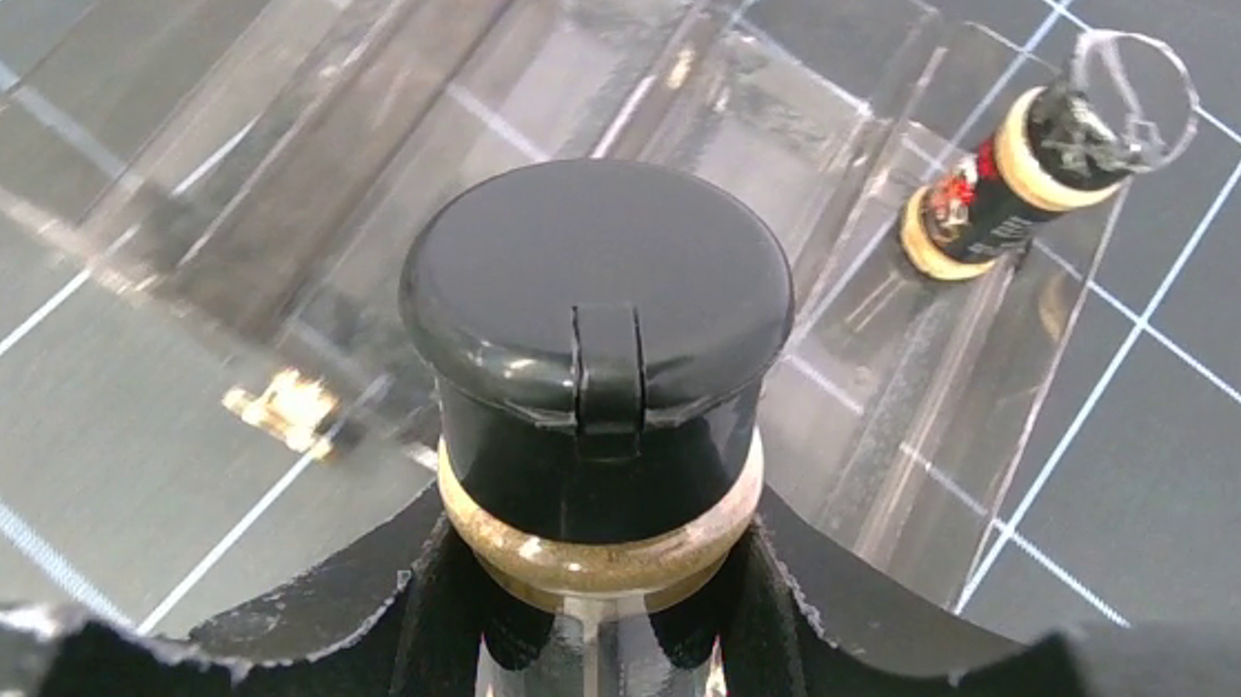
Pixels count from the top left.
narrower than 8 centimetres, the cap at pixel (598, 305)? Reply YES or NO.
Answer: YES.
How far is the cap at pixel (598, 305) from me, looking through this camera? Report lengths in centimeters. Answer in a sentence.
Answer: It's about 8.3 centimetres away.
